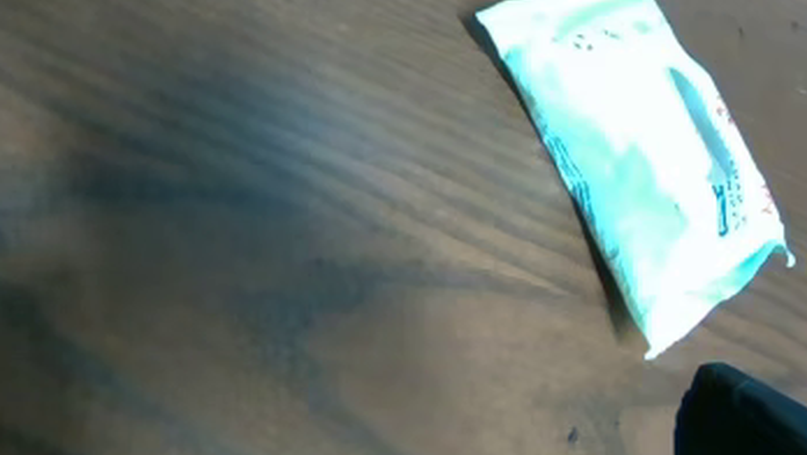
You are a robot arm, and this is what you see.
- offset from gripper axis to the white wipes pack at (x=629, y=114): 10.4 cm right and 2.9 cm down.
